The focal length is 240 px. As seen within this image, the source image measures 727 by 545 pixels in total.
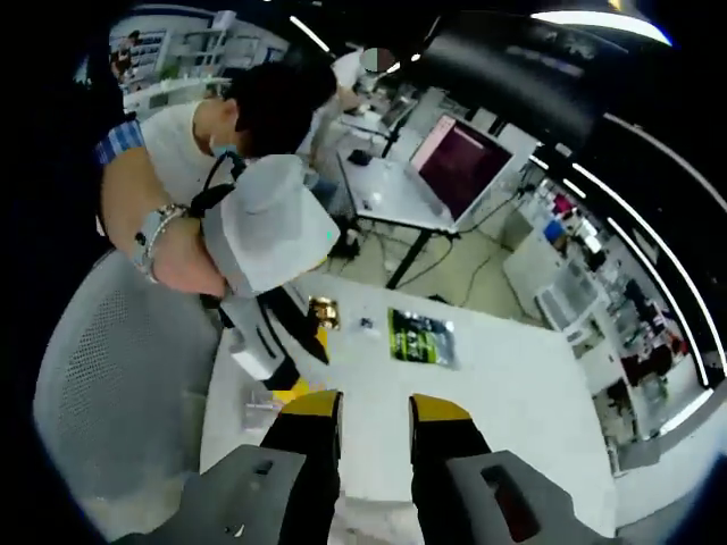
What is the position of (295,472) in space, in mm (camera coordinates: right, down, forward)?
(-22, 50, 46)

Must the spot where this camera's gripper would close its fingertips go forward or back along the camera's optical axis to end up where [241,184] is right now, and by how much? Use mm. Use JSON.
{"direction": "back", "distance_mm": 21}

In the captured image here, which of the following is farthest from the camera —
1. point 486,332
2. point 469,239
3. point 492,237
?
point 492,237

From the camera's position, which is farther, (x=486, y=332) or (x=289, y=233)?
(x=486, y=332)

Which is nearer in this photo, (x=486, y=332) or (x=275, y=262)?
(x=275, y=262)

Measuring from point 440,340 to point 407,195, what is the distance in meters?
0.36

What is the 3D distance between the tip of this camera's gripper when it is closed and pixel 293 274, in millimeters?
86

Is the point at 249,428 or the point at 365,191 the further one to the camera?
the point at 365,191

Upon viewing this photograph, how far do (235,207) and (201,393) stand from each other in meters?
0.27

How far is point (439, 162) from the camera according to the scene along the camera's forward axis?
1.992 feet

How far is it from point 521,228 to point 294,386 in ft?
12.66

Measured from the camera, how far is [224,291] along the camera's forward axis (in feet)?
0.45

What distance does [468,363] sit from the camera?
471 millimetres

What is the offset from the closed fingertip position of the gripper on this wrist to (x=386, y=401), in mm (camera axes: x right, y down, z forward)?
(2, 127, 216)

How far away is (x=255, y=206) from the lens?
0.348 feet

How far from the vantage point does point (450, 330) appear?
516 millimetres

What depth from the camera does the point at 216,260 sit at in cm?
12.3

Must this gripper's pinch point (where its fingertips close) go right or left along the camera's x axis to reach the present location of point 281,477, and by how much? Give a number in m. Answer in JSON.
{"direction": "left", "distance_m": 0.036}

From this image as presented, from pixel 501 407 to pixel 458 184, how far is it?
532 millimetres

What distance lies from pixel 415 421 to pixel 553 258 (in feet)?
8.98

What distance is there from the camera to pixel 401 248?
6.991 feet

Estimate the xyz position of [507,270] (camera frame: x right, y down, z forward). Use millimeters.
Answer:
(1623, -168, 2724)

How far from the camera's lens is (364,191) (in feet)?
1.69

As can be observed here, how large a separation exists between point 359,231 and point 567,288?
178.0 centimetres

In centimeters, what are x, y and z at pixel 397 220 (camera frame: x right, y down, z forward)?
(4.0, -13.4, 49.6)

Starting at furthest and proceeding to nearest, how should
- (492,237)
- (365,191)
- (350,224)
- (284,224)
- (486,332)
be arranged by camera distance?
(492,237) > (350,224) > (486,332) > (365,191) > (284,224)

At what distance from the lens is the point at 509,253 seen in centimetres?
343.4
